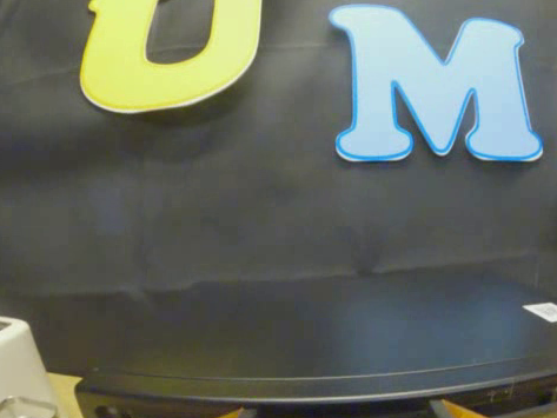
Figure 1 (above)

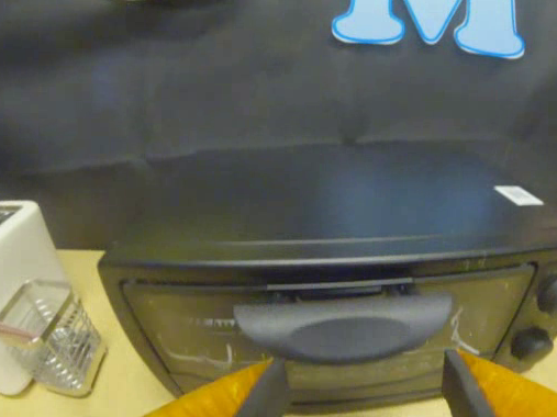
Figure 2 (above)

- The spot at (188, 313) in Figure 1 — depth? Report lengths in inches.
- It's 11.8 inches away.
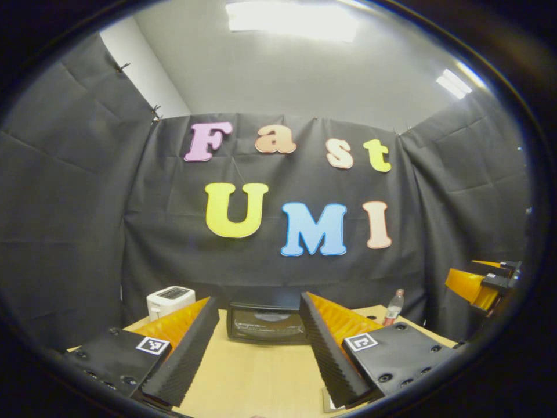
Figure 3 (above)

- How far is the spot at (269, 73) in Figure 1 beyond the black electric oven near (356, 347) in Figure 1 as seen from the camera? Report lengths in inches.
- That's about 12.8 inches.
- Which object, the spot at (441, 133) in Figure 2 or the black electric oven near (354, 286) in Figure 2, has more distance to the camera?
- The spot at (441, 133) in Figure 2 sits farther back.
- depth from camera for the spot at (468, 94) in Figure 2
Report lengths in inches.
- Estimated at 19.5 inches.
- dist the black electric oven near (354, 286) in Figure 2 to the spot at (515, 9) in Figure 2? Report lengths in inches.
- Around 25.1 inches, point to point.
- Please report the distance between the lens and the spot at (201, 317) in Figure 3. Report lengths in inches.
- Approximately 3.9 inches.
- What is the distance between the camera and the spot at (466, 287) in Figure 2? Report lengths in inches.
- It's about 7.7 inches away.
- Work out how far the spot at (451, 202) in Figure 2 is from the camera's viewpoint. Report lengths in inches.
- It's about 10.1 inches away.
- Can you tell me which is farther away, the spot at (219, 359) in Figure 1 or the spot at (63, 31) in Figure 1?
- The spot at (63, 31) in Figure 1, I'd say.
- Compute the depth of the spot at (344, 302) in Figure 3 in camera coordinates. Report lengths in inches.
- Maybe 34.9 inches.
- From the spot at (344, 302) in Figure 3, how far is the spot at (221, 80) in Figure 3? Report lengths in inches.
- Roughly 117.8 inches.
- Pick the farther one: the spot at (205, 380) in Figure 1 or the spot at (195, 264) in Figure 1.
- It's the spot at (195, 264) in Figure 1.
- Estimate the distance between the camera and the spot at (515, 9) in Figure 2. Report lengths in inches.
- Roughly 16.8 inches from the viewpoint.
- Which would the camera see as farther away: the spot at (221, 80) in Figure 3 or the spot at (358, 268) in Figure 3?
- The spot at (221, 80) in Figure 3 is the farther one.
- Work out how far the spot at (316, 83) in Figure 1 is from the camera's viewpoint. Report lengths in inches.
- Approximately 21.0 inches.
